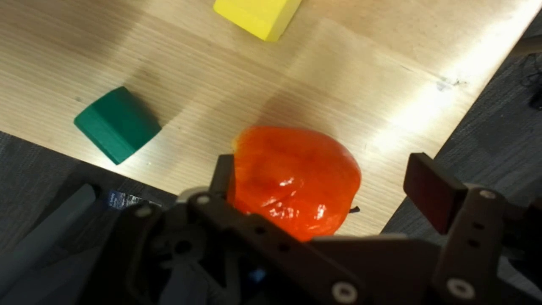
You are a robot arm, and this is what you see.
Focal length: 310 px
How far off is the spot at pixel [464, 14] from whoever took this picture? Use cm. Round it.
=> 21
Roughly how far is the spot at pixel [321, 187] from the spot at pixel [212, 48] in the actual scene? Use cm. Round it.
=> 13
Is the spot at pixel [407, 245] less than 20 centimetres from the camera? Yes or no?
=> yes
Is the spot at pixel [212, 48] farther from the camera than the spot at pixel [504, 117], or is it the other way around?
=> spot at pixel [504, 117]
